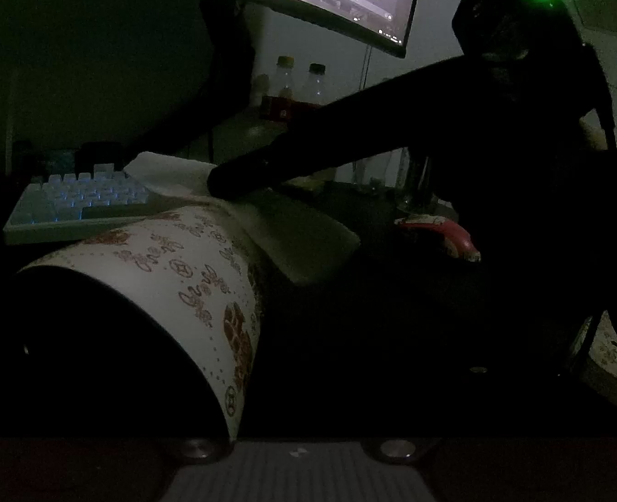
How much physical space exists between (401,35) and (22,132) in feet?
1.849

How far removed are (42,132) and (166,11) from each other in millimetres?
252

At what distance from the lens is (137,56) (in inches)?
15.32

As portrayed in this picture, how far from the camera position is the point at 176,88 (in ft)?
1.456

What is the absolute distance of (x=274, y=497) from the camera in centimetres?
4.9

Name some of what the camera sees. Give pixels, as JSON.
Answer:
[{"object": "patterned container", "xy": [192, 271]}]

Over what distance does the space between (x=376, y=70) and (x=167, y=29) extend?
444mm

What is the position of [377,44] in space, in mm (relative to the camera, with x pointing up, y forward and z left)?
(277, 395, -94)

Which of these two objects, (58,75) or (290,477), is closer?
(290,477)

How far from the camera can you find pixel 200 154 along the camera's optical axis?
50.4 centimetres

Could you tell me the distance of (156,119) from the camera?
1.464ft

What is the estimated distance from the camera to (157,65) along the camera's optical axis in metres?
0.412

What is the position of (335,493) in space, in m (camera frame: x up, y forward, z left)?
(-0.043, 0.050, -0.005)

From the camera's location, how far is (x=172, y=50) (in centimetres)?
41.5

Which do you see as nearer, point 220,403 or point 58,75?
point 220,403

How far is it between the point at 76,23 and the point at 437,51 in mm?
808

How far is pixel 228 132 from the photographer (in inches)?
20.51
